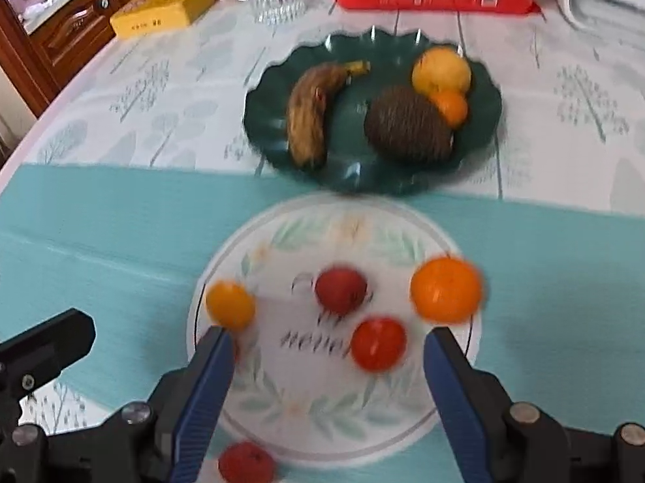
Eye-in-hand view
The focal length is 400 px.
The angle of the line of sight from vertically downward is 34°.
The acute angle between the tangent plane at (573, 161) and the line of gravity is 90°.
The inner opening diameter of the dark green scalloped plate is 23 cm.
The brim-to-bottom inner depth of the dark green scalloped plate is 2 cm.
